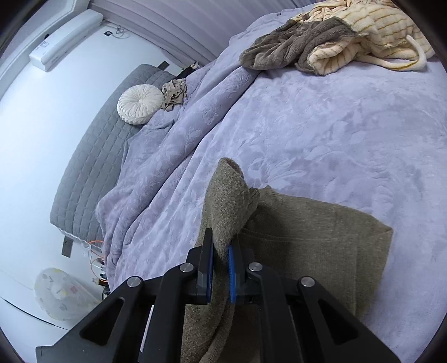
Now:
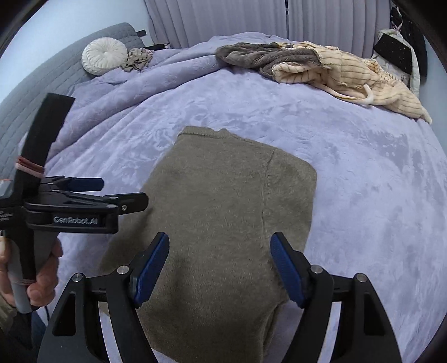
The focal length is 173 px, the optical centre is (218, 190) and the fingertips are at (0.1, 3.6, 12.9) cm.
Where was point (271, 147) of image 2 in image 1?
[345, 208]
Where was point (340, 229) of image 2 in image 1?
[414, 296]
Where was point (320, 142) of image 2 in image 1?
[401, 168]
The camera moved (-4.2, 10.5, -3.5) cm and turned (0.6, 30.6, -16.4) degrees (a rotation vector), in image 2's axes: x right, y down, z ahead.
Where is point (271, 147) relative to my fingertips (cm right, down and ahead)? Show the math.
Match in image 1: (345, 208)
Lens distortion: too large to triangulate
Depth: about 22.7 cm
Right of the camera: about 7.4 cm
Down from the camera: about -6.1 cm
From the fingertips = (right, down, depth) - fingertips = (7.4, -6.1, 22.7) - (0.1, 3.6, 12.9) = (7.3, -9.7, 9.8) cm
Between the fingers? no
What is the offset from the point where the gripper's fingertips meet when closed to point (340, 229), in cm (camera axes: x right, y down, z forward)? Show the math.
Match in image 1: (414, 296)
Lens distortion: too large to triangulate
Depth: about 16.8 cm
Right of the camera: about 14.8 cm
Down from the camera: about 4.7 cm
From the fingertips = (right, down, depth) - fingertips = (14.8, 4.7, 16.8) - (0.1, 3.6, 12.9) = (14.7, 1.1, 3.9) cm
Between the fingers? no
